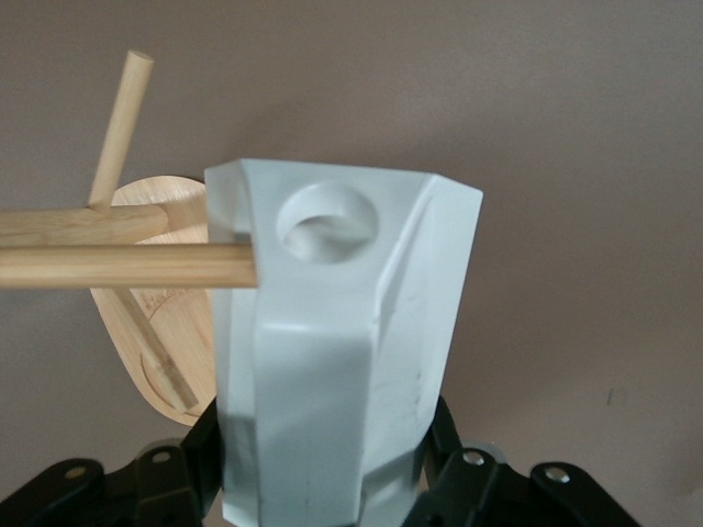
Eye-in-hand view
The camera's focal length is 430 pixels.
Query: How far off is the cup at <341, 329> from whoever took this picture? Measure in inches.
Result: Approx. 3.4 inches
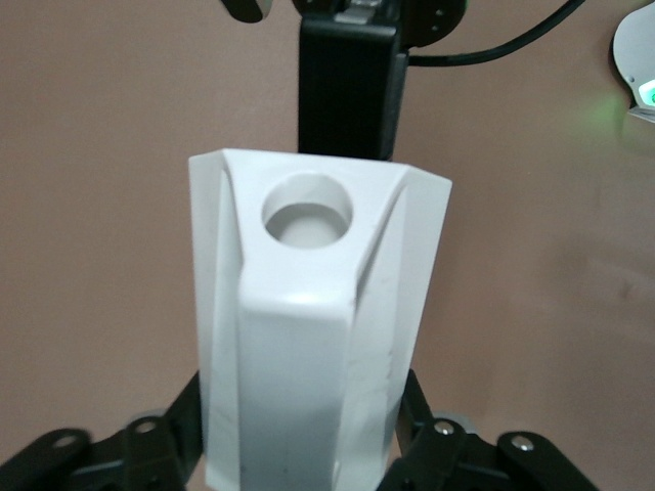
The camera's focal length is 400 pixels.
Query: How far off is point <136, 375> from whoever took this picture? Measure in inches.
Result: Approx. 19.3 inches
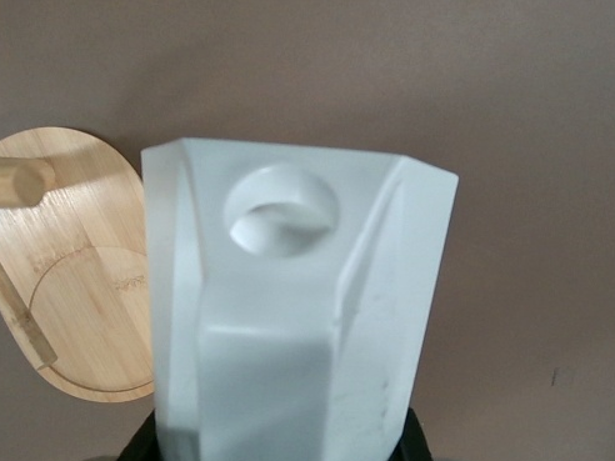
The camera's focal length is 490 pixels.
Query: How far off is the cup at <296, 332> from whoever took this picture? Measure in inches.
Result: Approx. 3.5 inches
